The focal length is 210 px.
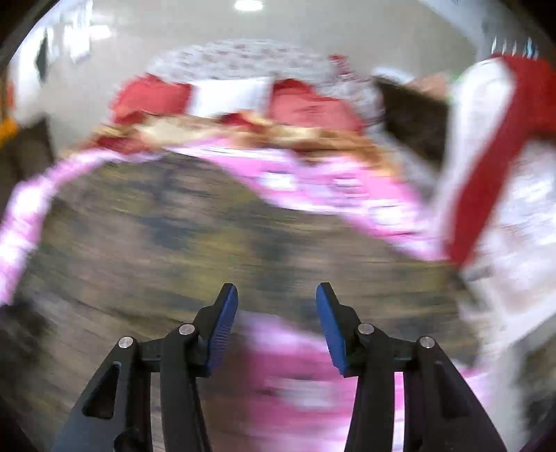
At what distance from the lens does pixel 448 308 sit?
0.639 feet

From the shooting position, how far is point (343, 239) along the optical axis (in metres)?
0.23

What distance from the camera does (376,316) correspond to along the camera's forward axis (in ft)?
0.65

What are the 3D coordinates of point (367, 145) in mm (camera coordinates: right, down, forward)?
(190, -187, 402)

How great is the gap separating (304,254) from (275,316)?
0.07 meters

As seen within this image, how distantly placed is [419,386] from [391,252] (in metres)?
0.21

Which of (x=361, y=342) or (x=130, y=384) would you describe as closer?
(x=130, y=384)

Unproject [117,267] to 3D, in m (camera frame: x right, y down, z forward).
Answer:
(-0.176, 0.038, 0.183)

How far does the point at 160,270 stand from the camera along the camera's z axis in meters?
0.19

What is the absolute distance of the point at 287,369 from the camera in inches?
5.98

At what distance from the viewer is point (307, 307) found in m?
0.18

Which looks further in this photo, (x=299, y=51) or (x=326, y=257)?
(x=299, y=51)

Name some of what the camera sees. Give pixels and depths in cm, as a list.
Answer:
- garment [174,235]: 20.9 cm

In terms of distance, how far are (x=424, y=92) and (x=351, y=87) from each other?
36.9 cm

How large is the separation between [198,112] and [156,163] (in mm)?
524

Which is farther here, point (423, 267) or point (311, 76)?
point (311, 76)

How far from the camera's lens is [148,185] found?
239mm

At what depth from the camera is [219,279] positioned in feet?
0.62
